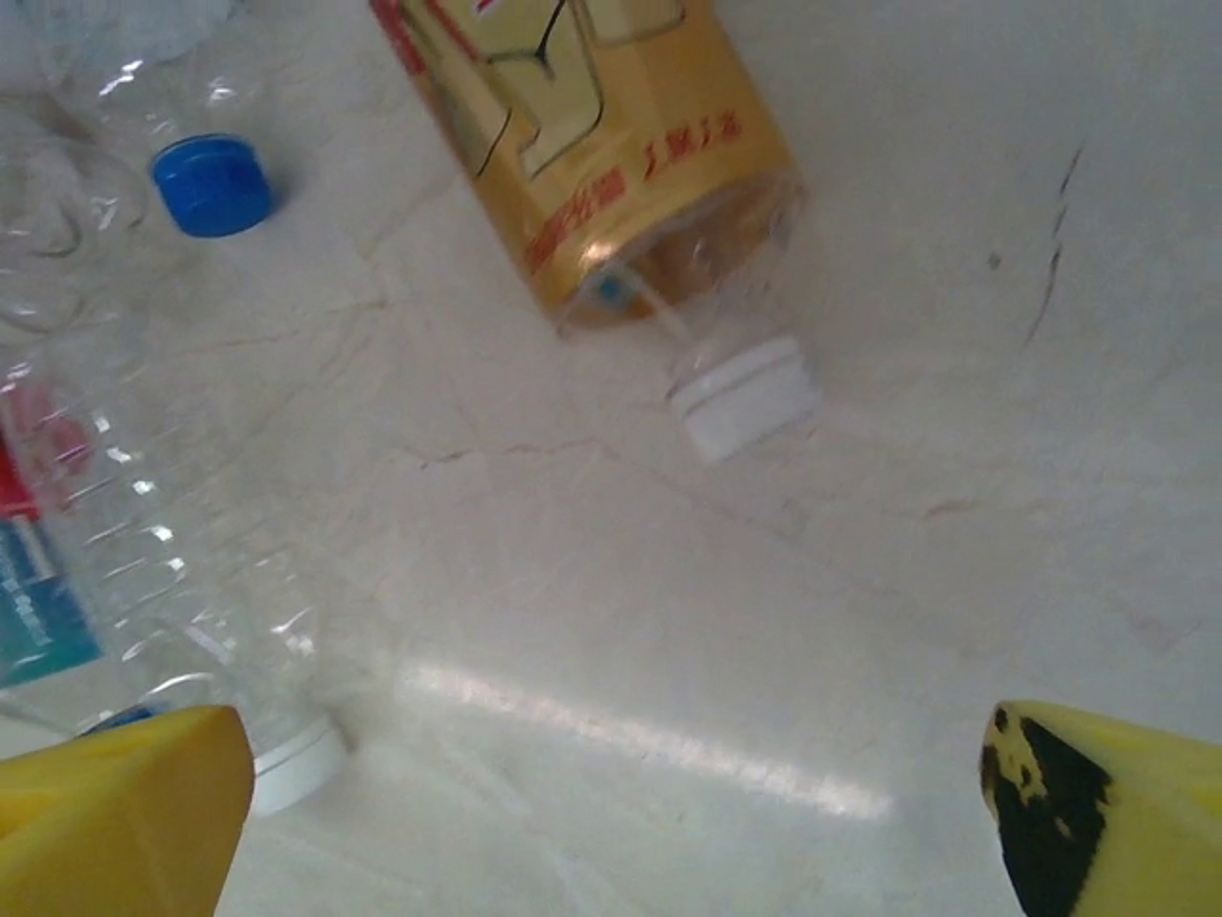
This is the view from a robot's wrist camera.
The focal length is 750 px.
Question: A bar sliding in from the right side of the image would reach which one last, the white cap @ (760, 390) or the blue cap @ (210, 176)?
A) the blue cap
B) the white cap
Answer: A

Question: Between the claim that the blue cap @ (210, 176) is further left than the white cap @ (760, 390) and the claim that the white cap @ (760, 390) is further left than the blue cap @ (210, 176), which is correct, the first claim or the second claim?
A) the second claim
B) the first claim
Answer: B

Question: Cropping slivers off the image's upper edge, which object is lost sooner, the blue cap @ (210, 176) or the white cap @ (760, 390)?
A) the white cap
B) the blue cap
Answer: B

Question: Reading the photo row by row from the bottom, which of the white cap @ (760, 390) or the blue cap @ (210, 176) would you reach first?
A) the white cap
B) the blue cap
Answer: A

